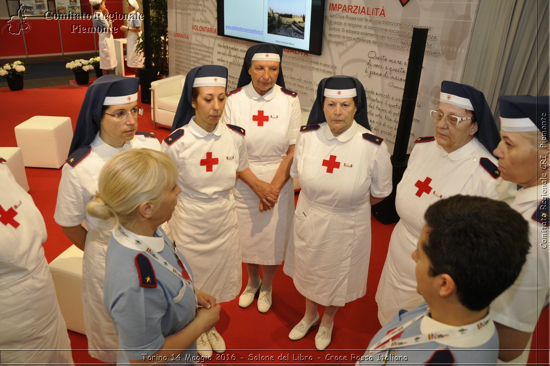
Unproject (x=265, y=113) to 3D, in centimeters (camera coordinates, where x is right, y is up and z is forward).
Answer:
(-7, 51, 289)

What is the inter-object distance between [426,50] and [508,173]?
9.42 feet

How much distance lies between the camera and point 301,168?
2434mm

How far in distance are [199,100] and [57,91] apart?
7.45 m

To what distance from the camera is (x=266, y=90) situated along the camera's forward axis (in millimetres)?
2938

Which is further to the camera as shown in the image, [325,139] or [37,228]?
[325,139]

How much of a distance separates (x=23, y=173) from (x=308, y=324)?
365cm

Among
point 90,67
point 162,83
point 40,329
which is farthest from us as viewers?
point 90,67

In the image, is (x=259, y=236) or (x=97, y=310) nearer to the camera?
(x=97, y=310)

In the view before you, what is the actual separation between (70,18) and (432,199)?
11837 mm

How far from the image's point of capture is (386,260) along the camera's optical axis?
7.82ft

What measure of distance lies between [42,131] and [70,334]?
3.17 m

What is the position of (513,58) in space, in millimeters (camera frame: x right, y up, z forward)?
(2032, 1061, 3369)

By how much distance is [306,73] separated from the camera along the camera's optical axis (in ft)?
17.9

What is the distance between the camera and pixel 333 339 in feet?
9.00

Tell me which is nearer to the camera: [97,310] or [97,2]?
[97,310]

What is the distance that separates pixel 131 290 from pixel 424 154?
1.66 meters

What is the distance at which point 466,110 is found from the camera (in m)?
1.94

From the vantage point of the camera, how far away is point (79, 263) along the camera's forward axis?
258 centimetres

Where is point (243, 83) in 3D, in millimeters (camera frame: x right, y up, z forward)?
(-245, 774, 3080)

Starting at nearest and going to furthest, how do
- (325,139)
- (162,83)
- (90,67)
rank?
(325,139) → (162,83) → (90,67)

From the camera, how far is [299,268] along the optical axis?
2.61m

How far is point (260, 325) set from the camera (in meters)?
2.85
